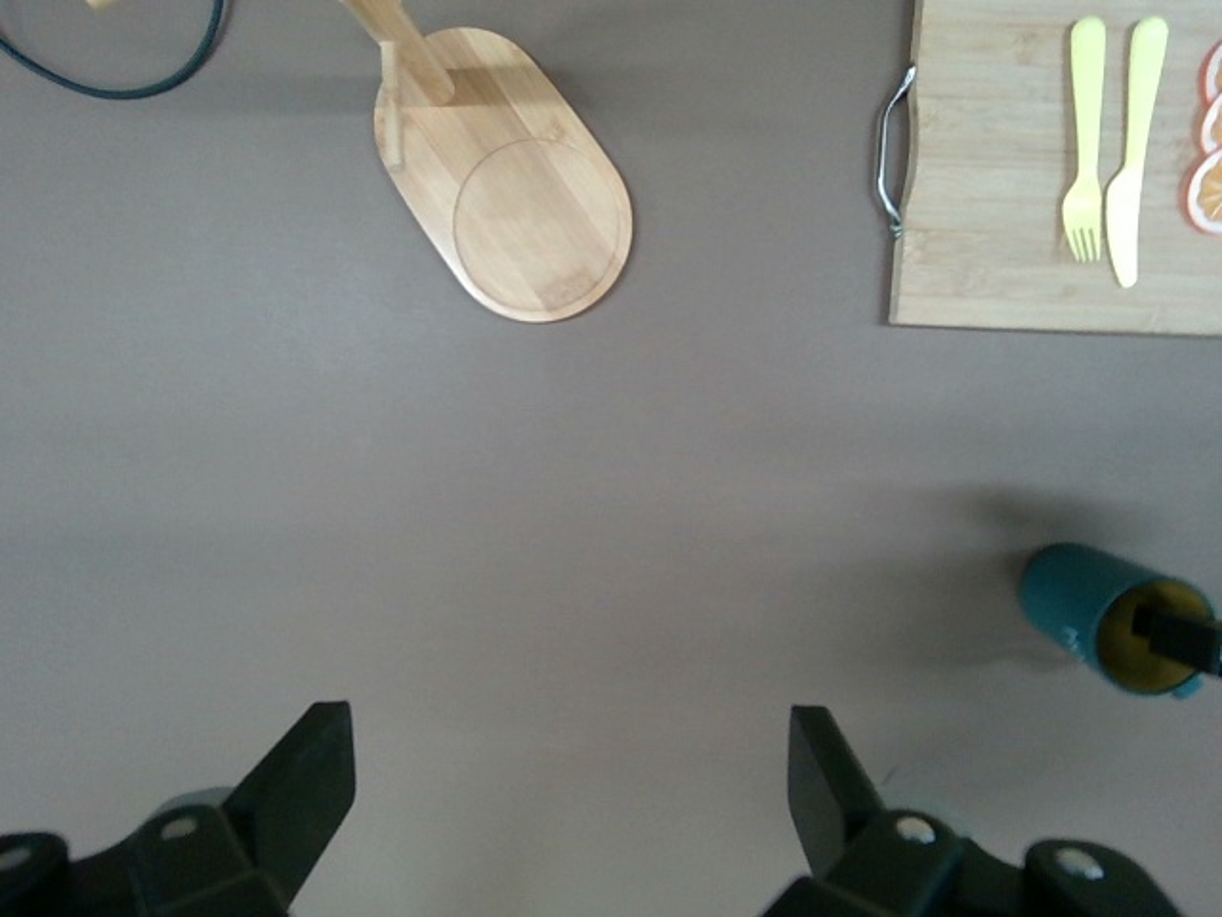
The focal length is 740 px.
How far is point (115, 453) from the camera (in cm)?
57.3
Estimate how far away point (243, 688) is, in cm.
60.0
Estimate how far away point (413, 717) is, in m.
0.600
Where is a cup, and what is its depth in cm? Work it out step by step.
Pixel: (1079, 593)
Endpoints: (1097, 669), (1136, 564)
Size in the image = √((1136 - 1097)² + (669 - 564)²) = 112 px
Real size ≈ 7.6 cm
Distance = focal length · real size / size in the image = 740 · 7.6 / 112 = 50.2 cm
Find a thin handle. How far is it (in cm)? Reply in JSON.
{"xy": [1148, 48], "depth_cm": 49.5}
